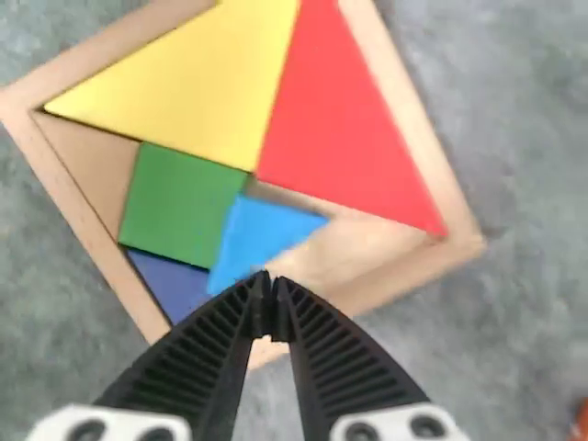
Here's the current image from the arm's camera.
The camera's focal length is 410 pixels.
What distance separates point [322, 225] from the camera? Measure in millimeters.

141 mm.

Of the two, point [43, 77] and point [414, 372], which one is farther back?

Point [414, 372].

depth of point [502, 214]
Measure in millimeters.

150 mm.

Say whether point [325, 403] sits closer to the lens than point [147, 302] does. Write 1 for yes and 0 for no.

1

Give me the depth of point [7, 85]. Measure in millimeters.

138 mm.

